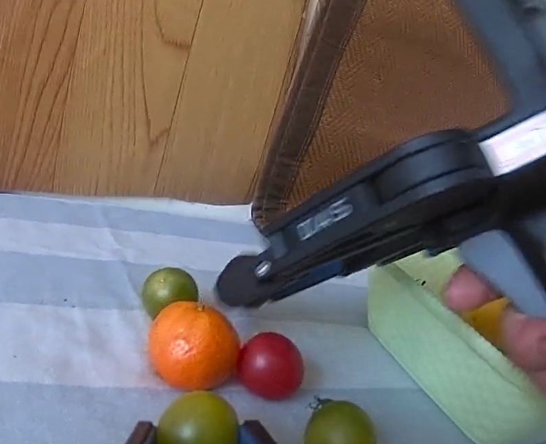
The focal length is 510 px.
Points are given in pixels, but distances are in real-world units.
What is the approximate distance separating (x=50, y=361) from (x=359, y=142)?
0.367 meters

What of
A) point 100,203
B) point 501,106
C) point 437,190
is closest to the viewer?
point 437,190

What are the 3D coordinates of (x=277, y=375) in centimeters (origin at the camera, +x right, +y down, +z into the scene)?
(0.3, 6.3, 20.5)

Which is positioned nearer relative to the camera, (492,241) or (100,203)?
(492,241)

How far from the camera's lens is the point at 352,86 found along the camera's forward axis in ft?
1.488

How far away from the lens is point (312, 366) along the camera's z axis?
0.825 ft

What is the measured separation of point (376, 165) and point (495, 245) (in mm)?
64

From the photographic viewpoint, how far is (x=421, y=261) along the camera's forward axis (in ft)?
1.161

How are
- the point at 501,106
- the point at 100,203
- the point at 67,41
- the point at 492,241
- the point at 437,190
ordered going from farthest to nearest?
the point at 501,106 > the point at 100,203 > the point at 67,41 > the point at 492,241 > the point at 437,190

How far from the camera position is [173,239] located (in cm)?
36.6

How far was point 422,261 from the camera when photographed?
0.354 metres

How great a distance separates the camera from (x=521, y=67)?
5.99 inches

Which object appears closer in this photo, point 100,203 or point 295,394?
point 295,394

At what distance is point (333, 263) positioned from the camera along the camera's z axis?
0.690ft

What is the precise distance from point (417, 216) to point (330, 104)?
0.299 m

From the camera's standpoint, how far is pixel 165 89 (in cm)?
39.7

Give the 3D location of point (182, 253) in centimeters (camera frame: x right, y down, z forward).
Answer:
(-6.1, 2.1, 34.2)

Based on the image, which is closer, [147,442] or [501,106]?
[147,442]

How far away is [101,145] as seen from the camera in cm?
39.3

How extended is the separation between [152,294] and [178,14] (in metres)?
0.244

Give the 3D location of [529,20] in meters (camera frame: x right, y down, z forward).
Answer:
(0.085, -0.069, 0.143)

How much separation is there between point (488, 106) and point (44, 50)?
0.458 m

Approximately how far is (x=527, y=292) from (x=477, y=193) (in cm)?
4.7
